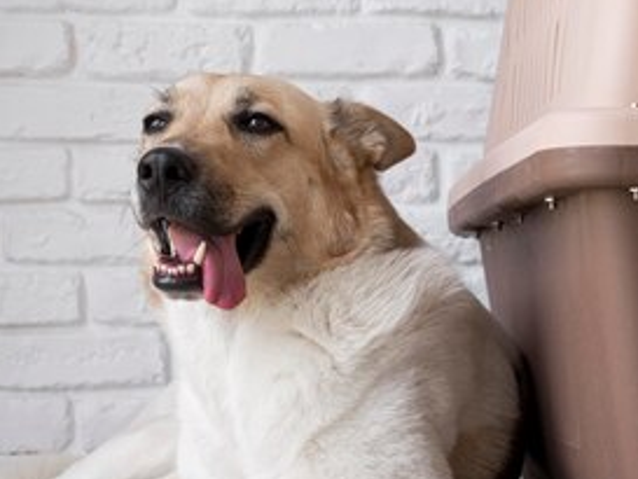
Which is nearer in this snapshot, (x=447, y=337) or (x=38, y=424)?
(x=447, y=337)

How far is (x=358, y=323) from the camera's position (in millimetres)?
1838

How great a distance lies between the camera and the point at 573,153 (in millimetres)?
1469

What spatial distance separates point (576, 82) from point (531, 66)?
371 mm

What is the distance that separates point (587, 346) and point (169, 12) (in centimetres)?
120

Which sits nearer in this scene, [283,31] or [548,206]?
[548,206]

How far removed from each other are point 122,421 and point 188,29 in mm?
707

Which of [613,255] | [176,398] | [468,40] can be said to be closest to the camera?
[613,255]

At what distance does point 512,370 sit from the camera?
2.06m

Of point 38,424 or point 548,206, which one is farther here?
point 38,424

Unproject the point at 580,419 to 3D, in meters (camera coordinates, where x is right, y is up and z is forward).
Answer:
(0.32, -0.22, 1.71)

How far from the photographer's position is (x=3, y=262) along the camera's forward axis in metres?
2.49

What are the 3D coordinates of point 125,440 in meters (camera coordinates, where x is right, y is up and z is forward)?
(-0.30, -0.32, 2.21)

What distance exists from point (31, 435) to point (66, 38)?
71cm

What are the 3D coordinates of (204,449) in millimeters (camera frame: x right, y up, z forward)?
(-156, -286, 1918)

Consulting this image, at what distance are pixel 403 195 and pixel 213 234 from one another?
2.49 ft

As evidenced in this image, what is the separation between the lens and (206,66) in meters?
2.53

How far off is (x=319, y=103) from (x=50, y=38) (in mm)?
729

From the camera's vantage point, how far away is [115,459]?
2.17 m

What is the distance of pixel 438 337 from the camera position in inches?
74.8

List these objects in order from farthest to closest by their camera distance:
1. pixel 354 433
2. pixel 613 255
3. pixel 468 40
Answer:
pixel 468 40, pixel 354 433, pixel 613 255

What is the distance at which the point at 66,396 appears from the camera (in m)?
2.50

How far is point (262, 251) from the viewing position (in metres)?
1.86
